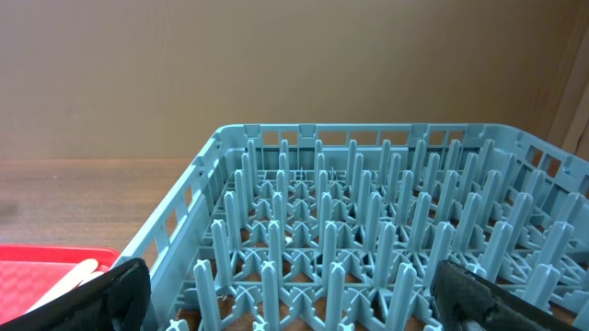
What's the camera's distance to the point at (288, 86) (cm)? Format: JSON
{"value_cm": 57.3}
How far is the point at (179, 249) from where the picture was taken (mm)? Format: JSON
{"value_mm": 294}
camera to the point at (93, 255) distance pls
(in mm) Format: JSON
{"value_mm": 350}
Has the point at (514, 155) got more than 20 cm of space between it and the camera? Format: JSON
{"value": true}
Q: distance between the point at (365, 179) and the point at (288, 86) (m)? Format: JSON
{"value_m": 0.253}
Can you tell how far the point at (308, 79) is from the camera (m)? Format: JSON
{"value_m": 0.566}
